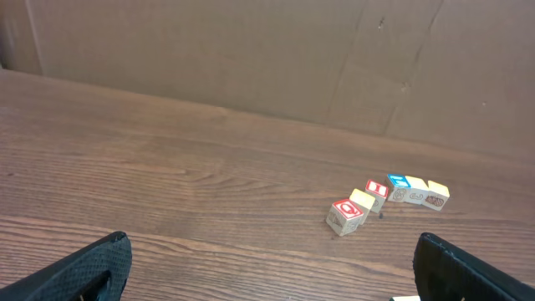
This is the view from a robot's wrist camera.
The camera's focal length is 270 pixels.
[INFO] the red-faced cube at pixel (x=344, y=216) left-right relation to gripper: right
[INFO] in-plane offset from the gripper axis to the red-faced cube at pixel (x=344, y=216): 91 millimeters right, 139 millimeters down
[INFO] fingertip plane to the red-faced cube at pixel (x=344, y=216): 185 millimeters
